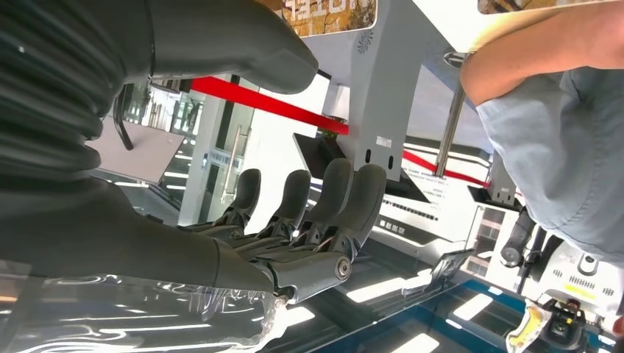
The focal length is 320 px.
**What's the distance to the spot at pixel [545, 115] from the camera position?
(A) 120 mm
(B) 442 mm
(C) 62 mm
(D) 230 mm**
B

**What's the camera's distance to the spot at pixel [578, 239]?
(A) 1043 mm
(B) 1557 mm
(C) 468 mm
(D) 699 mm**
C

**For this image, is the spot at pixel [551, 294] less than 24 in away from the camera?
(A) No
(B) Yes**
A

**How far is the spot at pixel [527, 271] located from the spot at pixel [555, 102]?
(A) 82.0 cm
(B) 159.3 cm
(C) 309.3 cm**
B

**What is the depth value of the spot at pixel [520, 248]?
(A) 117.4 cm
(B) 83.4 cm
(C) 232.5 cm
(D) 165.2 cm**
D

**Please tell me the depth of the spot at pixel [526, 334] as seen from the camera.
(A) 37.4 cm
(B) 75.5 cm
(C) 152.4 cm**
C

